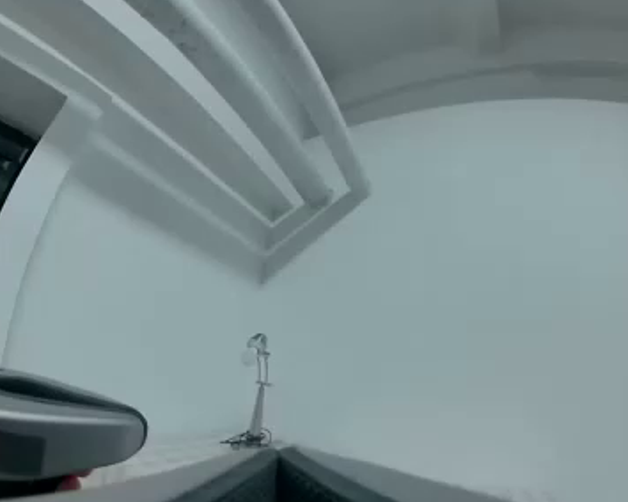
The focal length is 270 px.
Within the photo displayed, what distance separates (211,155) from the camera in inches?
44.13

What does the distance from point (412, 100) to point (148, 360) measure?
2.003 meters

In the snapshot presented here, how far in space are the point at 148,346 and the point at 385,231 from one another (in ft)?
3.328

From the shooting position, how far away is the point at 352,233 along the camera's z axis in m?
1.207

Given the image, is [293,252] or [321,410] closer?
[321,410]

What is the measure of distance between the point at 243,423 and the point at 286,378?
323 mm

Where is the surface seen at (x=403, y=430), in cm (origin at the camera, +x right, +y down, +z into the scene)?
(32.0, 57.6, 74.6)

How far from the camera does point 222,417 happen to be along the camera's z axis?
0.915m

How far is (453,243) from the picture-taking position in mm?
991

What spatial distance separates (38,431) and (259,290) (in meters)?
1.252

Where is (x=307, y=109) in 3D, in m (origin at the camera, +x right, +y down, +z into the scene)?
(-0.013, -0.494, 0.918)

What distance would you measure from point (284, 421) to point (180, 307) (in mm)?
617

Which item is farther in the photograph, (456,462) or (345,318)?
(345,318)

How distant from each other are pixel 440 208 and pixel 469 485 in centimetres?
100.3

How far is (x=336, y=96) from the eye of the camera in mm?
1998

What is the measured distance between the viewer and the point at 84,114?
61.2cm

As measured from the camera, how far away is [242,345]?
43.66 inches

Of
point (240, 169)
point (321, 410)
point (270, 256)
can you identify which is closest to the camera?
point (321, 410)

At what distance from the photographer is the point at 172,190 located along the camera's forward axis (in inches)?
37.33

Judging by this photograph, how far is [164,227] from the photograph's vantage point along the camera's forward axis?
881 millimetres

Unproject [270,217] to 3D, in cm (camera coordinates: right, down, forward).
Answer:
(-23.3, -18.7, 146.2)

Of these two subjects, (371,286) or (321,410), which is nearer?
(321,410)

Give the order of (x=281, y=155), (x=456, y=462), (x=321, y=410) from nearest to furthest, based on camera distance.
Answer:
(x=456, y=462)
(x=321, y=410)
(x=281, y=155)
